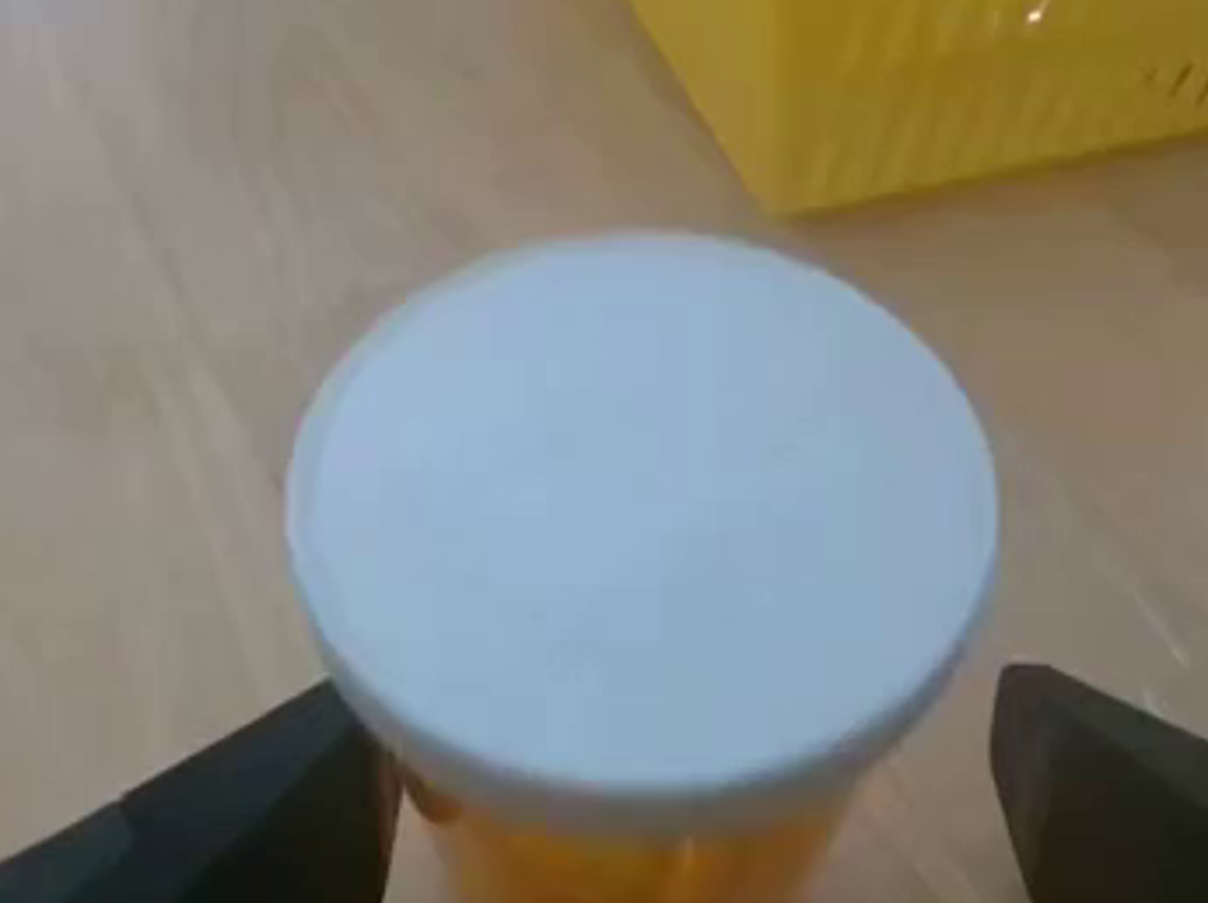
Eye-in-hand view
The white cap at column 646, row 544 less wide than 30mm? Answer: Nope.
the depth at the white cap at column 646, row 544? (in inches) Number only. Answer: 2.8
